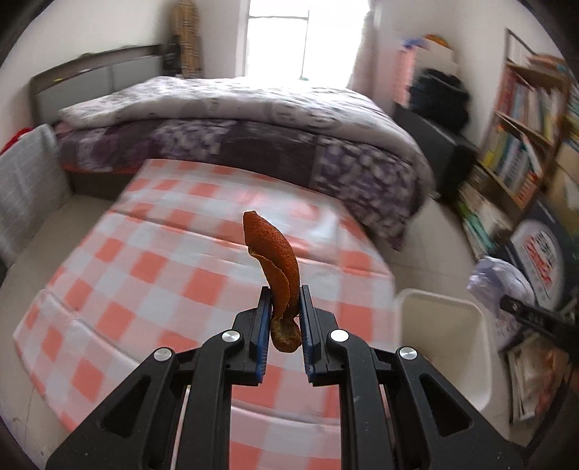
1. Which has the larger depth value, the spot at pixel (359, 80) or the spot at pixel (107, 150)?
A. the spot at pixel (359, 80) B. the spot at pixel (107, 150)
A
2. How much is the distance from the spot at pixel (286, 56) to the spot at pixel (254, 289)?
A. 2601 millimeters B. 1782 millimeters C. 3796 millimeters D. 1221 millimeters
A
3. Nearer to camera: the spot at pixel (228, 288), or the spot at pixel (127, 122)?
A. the spot at pixel (228, 288) B. the spot at pixel (127, 122)
A
4. Are the camera and the spot at pixel (254, 289) separated by more than 800 millimeters?
A. No B. Yes
A
